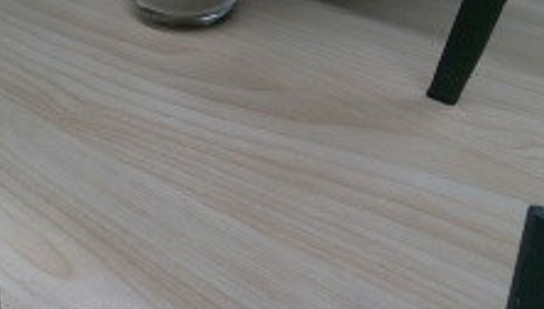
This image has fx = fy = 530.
Query: How far does point (x=202, y=172) lie from the point of view of this shot? [inches] Digits only.
Result: 6.6
Query: How far is point (x=101, y=123) away from point (x=476, y=111)? [inches] Digits only.
Result: 5.5
Query: Point (x=57, y=128) and point (x=202, y=172): distance? [inches] Digits only.
Result: 2.1
Query: In the actual world, point (x=121, y=123) is how far from point (x=11, y=82)? [inches] Digits only.
Result: 2.0
